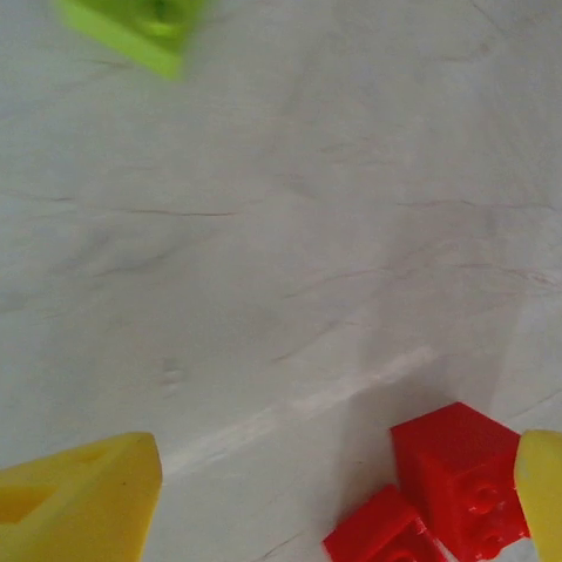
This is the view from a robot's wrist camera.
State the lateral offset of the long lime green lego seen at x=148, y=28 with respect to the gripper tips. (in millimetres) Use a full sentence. Laterally, the long lime green lego seen at x=148, y=28 lies away from the gripper tips by 46 millimetres left.
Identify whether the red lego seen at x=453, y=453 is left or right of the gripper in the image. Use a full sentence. To grasp the red lego seen at x=453, y=453, the jaws have to slide right.
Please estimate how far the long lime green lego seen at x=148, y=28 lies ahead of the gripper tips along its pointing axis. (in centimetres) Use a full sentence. Projected onto the approach axis, the distance from the fingertips to the long lime green lego seen at x=148, y=28 comes to 6.0 centimetres.
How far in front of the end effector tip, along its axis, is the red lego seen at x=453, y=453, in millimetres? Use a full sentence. Along where the gripper points, the separation between its tips and the red lego seen at x=453, y=453 is 40 millimetres.
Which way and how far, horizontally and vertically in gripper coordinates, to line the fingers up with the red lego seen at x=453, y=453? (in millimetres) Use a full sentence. To center the red lego seen at x=453, y=453 on the tool axis, the gripper moves 38 millimetres right and 42 millimetres down.
